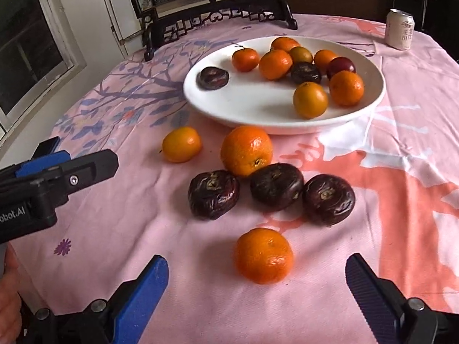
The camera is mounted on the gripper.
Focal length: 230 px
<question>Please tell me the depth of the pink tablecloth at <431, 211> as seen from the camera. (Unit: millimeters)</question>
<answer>159</answer>
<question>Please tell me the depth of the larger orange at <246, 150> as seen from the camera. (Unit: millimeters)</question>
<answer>181</answer>
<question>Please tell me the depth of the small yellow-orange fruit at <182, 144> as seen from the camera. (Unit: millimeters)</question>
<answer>210</answer>
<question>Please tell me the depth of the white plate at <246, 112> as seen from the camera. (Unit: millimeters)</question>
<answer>253</answer>
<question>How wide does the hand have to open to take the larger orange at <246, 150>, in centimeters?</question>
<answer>4.3</answer>
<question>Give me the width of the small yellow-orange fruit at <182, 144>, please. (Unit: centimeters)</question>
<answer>4.2</answer>
